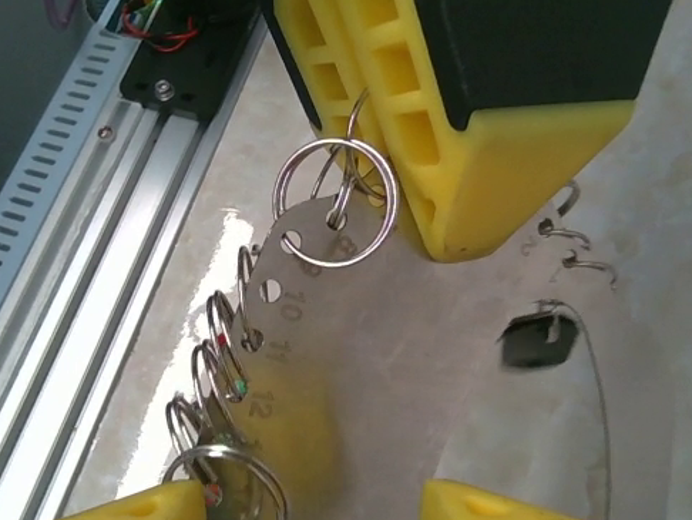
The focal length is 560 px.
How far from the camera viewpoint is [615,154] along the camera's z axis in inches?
14.49

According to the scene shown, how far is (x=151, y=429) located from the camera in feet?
1.000

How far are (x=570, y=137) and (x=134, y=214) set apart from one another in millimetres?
316

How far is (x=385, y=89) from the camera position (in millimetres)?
97

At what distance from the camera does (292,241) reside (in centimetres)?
10.3

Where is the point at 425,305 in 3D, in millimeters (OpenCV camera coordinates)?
(16, 9, 113)

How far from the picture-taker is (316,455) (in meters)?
0.103

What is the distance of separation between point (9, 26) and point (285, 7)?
40.7 centimetres

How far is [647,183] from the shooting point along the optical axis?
360 millimetres

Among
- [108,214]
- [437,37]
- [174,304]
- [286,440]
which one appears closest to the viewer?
[437,37]

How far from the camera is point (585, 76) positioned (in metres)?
0.090

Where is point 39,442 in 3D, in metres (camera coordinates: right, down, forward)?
(-0.175, 0.104, 0.302)

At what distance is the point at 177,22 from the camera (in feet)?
1.308

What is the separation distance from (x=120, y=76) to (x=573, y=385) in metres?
0.360

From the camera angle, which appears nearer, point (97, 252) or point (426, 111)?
point (426, 111)

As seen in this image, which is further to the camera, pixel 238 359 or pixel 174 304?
pixel 174 304

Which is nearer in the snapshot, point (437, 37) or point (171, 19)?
point (437, 37)

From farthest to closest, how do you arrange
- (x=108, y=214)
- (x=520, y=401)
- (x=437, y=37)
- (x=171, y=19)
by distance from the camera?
1. (x=171, y=19)
2. (x=108, y=214)
3. (x=520, y=401)
4. (x=437, y=37)

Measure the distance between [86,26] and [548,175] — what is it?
42.2 cm

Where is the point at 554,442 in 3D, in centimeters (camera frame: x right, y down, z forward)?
(11.2, 9.8, 30.2)

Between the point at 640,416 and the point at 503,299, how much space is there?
238mm

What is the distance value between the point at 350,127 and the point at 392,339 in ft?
0.136

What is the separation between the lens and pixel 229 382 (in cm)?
9.9
